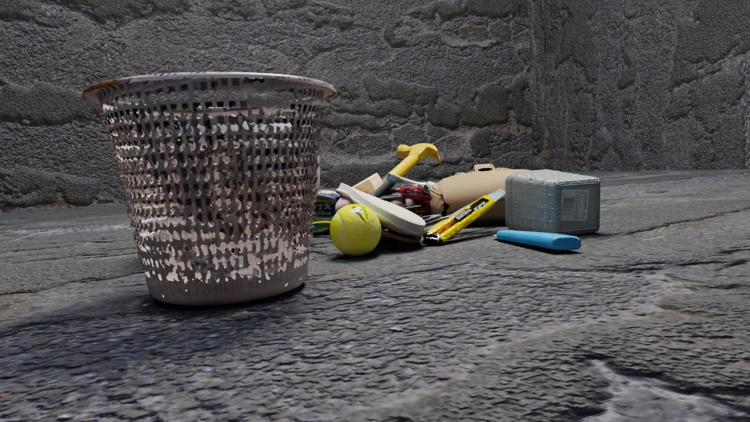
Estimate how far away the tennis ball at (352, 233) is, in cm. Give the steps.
Opposite edges: (355, 203), (355, 256)
Real size parallel to the image plane ~ 6.6 cm
Size in the image = 256 - 203 = 53 px
Focal length ~ 540 px
Depth = focal length * real size / size in the image = 540 * 6.6 / 53 = 67.2 cm
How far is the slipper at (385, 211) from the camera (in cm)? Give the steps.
Opposite edges: (335, 190), (425, 227)
Real size parallel to the image plane ~ 14.8 cm
Size in the image = sqrt((425 - 335)**2 + (227 - 190)**2) = 97 px
Depth = focal length * real size / size in the image = 540 * 14.8 / 97 = 82.4 cm
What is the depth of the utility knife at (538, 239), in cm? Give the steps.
Opposite edges: (496, 235), (581, 244)
Real size parallel to the image plane ~ 10.8 cm
Size in the image = sqrt((581 - 496)**2 + (244 - 235)**2) = 85 px
Depth = focal length * real size / size in the image = 540 * 10.8 / 85 = 68.6 cm
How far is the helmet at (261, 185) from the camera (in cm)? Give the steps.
Opposite edges: (181, 174), (319, 174)
Real size parallel to the image plane ~ 20.0 cm
Size in the image = 319 - 181 = 138 px
Depth = focal length * real size / size in the image = 540 * 20.0 / 138 = 78.3 cm
